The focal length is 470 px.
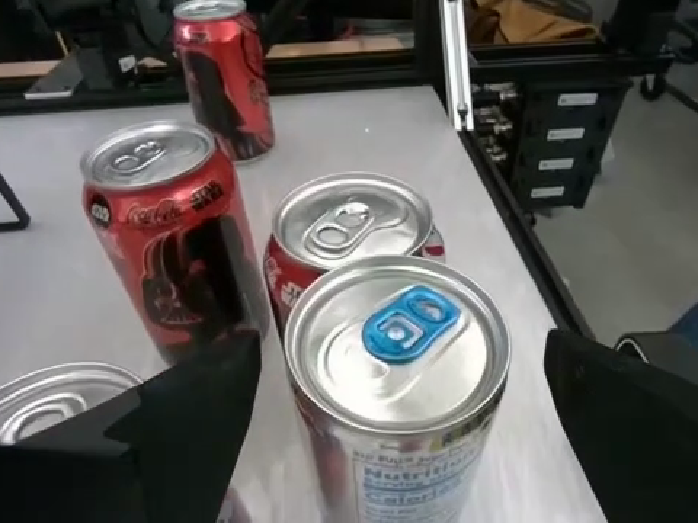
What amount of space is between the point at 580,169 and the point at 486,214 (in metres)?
0.335

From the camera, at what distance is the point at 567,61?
529mm

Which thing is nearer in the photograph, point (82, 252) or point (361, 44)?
point (82, 252)

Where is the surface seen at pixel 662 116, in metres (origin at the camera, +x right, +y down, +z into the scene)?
(1.449, -0.669, 2.139)

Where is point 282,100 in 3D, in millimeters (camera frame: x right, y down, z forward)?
(-72, -175, 514)

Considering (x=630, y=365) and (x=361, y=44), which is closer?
(x=630, y=365)

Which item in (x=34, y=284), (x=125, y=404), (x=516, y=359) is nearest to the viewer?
(x=125, y=404)

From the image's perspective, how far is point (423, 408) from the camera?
0.094 meters

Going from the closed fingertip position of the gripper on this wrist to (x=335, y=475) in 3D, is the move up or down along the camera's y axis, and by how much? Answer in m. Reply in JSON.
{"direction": "down", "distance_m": 0.031}

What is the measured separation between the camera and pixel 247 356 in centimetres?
9.5

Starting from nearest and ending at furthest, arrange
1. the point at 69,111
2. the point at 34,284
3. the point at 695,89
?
1. the point at 34,284
2. the point at 69,111
3. the point at 695,89

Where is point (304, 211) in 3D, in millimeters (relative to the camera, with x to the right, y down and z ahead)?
(-15, -17, 164)

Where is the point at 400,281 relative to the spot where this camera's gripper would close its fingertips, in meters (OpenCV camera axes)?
(0.001, -0.015, 0.010)

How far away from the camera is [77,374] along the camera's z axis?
26.4cm

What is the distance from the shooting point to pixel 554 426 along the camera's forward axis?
227 mm

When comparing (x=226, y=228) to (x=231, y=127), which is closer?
(x=226, y=228)

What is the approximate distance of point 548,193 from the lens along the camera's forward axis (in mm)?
630

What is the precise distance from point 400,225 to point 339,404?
0.245ft

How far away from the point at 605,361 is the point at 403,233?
0.261 feet

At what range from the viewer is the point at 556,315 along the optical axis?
0.278 meters

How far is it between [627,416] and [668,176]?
2.103 m

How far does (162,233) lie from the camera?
7.38 inches

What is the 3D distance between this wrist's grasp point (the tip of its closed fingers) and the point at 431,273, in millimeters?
21

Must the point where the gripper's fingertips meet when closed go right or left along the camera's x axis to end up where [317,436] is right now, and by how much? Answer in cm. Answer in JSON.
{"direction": "left", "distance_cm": 1.9}

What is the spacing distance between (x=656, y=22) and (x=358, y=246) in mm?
554

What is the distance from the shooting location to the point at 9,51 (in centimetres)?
187.5

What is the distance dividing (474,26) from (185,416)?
1.144 meters
